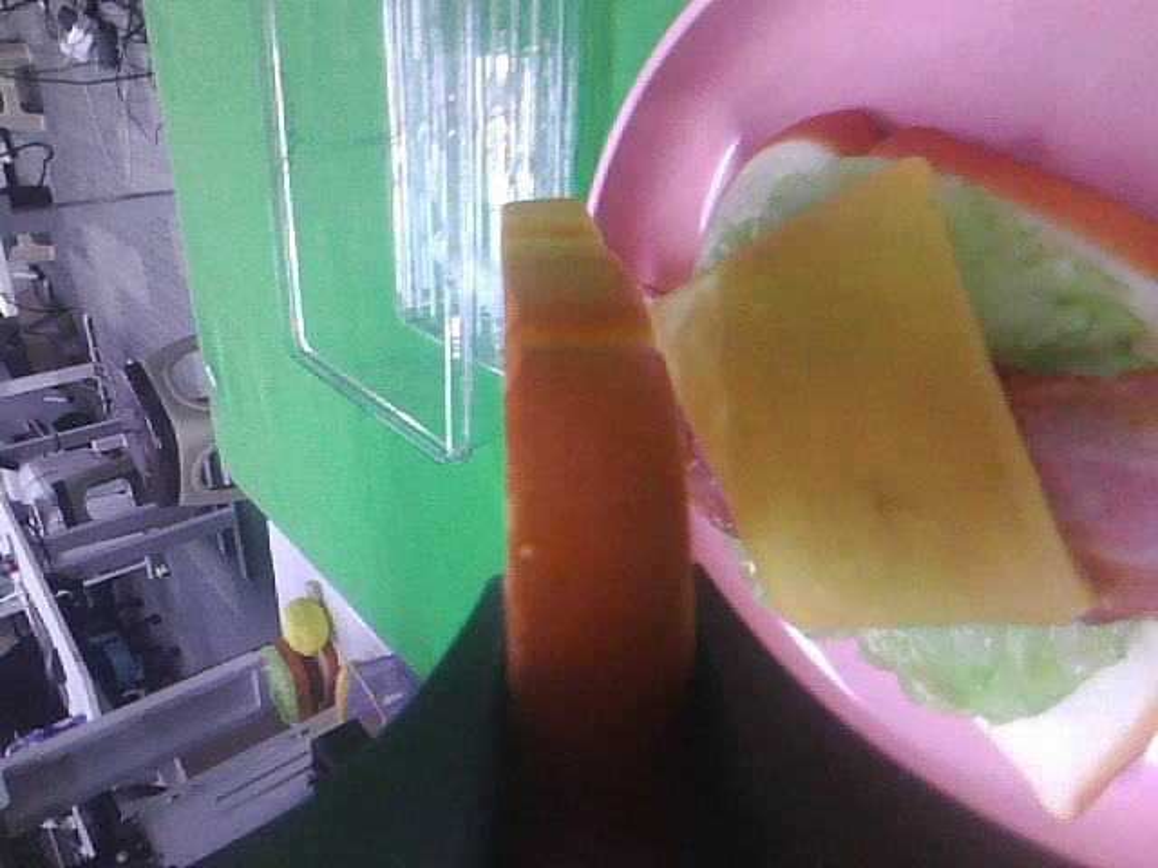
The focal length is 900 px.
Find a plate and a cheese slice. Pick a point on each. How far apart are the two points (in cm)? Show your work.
Plate: at (1043, 80), depth ~ 16.7 cm
Cheese slice: at (838, 387), depth ~ 16.0 cm
Difference across the image ~ 6.9 cm
Depth difference = 16.7 - 16.0 = 0.7 cm
Straight-line distance = sqrt(difference across the image**2 + depth difference**2) = sqrt(6.9**2 + 0.7**2) = 6.9 cm
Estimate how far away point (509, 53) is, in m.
0.29
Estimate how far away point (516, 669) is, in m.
0.09
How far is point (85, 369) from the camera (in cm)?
378.8
